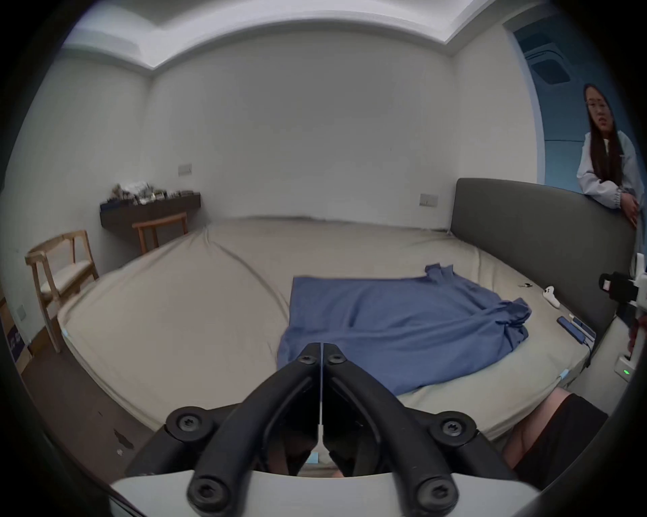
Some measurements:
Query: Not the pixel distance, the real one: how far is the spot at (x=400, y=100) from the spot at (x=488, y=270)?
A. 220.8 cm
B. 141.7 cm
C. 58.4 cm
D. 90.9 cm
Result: B
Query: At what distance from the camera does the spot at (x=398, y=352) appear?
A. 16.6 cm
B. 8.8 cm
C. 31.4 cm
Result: C
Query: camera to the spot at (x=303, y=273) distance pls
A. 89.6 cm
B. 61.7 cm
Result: B
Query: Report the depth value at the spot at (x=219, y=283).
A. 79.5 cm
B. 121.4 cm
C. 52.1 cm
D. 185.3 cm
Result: C
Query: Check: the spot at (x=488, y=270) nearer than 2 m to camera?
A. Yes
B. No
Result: A
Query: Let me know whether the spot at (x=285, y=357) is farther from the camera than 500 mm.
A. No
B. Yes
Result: A
